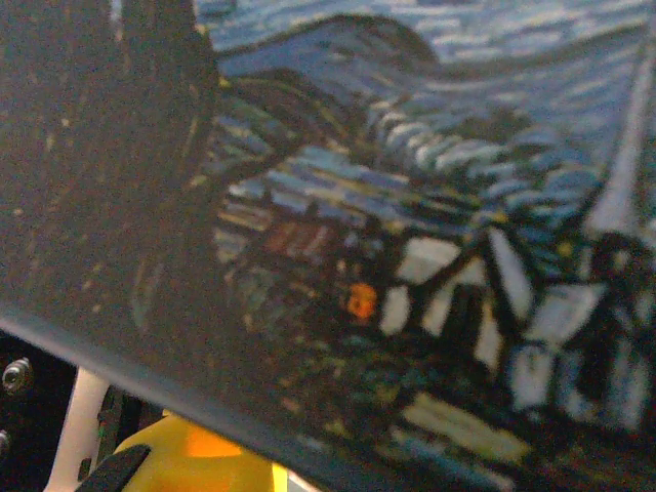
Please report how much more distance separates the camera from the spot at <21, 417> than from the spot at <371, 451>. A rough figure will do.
2 inches
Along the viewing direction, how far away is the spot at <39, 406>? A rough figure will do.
4 inches
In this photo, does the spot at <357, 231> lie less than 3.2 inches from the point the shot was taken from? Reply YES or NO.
YES
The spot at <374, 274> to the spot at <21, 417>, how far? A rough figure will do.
4 inches
